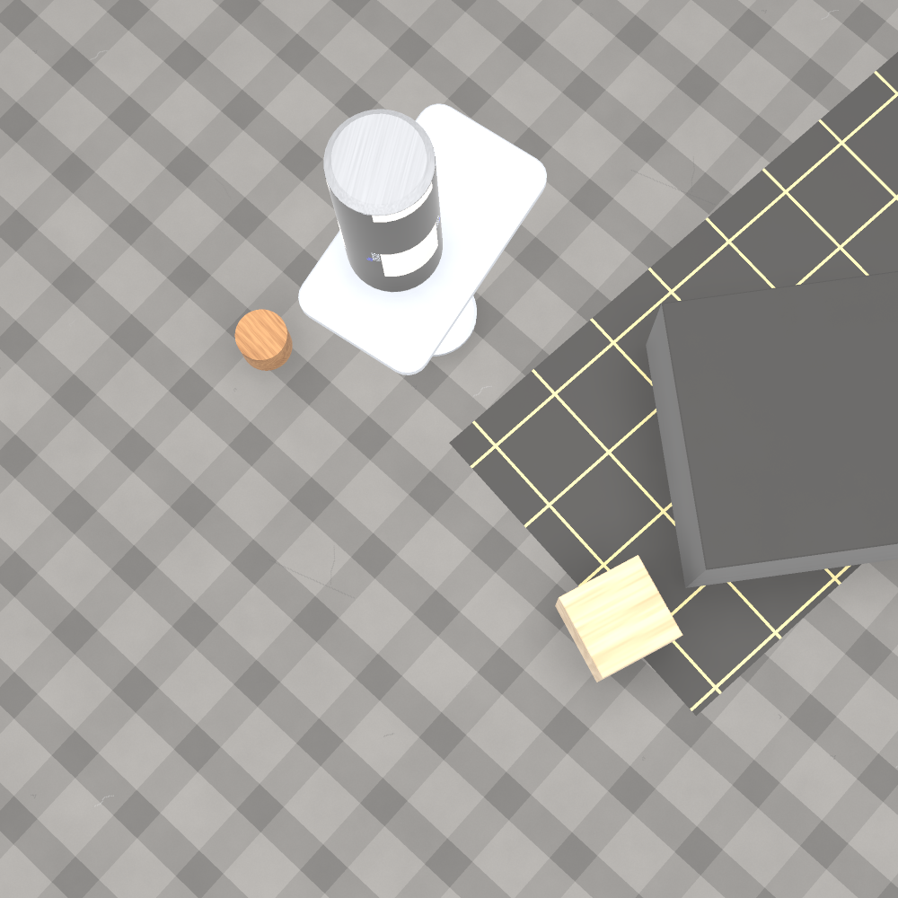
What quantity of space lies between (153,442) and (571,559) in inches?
10.96

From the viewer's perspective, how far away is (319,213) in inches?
41.84

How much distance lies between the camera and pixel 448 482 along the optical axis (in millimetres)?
1026

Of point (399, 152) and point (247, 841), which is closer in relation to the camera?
point (399, 152)

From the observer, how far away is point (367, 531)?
1.021 metres

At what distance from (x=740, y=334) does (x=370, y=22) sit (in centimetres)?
34.7

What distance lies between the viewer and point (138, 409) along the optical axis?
3.412 feet

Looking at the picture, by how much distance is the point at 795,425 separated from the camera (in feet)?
3.046

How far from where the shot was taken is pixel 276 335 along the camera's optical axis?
1018 mm

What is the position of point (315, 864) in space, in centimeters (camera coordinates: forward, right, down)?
(98.3, -8.1, 25.3)

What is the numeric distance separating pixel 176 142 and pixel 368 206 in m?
0.363

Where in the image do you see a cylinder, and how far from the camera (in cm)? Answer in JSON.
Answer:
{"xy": [263, 339], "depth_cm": 101.8}

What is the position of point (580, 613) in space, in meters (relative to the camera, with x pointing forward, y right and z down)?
(0.954, 0.078, 0.098)

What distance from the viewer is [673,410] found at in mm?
954

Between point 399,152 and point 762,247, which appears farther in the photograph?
point 762,247

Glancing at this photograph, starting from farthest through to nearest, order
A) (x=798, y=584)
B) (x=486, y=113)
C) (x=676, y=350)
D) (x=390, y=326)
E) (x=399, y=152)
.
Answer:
(x=486, y=113)
(x=798, y=584)
(x=676, y=350)
(x=390, y=326)
(x=399, y=152)

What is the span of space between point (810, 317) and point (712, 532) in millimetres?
140

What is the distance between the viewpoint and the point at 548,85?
3.530 feet
